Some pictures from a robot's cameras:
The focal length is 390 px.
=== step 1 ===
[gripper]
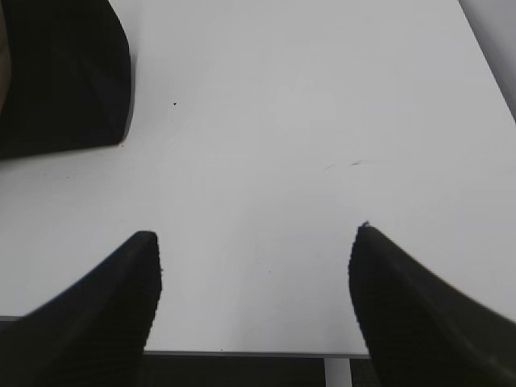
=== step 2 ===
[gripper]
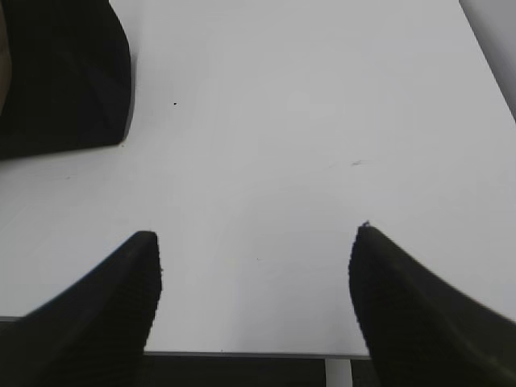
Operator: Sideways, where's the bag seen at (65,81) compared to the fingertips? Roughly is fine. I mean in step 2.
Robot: Left 167 mm.
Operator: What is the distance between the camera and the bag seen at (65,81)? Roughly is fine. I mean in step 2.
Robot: Approximately 362 mm.
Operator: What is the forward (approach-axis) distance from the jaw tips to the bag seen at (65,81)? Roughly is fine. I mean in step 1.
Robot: Approximately 271 mm.
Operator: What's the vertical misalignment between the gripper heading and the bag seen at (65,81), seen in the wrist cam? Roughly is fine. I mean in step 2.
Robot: Up 4 mm.
